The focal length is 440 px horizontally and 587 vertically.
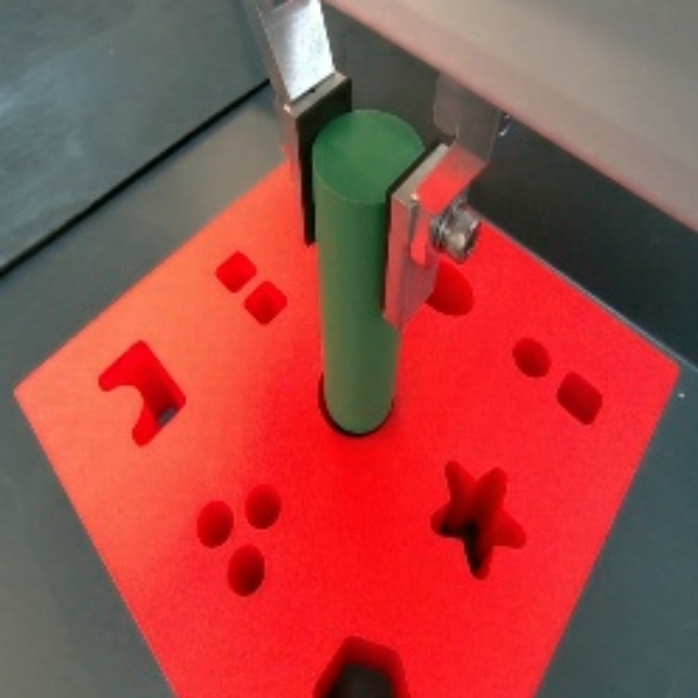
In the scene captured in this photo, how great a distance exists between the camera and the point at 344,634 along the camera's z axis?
15.8 centimetres

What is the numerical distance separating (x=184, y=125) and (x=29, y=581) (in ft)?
0.893

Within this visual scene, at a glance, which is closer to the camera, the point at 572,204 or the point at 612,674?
the point at 612,674

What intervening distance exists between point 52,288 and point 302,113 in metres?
0.255

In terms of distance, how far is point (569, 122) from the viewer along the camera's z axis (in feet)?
0.235

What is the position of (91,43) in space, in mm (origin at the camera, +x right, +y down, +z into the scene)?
(-198, -176, 329)

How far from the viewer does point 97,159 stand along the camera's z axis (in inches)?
12.87

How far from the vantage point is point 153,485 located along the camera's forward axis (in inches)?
7.18

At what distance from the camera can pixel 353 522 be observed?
0.177m

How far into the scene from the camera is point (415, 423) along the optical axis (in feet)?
0.648

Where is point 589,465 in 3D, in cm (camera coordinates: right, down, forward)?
(10.3, 3.8, 19.0)

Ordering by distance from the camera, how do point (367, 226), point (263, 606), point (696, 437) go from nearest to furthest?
point (367, 226) → point (263, 606) → point (696, 437)

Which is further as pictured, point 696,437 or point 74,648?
point 696,437

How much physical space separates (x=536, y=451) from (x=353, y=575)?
89 millimetres

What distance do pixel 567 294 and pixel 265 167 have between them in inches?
9.22

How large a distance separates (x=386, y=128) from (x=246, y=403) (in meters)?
0.114

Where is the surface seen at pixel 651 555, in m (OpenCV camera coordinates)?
(0.151, 0.078, 0.222)

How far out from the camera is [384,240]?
126 millimetres

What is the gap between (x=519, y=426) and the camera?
7.77 inches

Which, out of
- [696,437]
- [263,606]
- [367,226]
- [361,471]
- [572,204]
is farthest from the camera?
[572,204]

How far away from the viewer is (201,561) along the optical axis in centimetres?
16.9

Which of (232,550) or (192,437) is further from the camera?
(192,437)
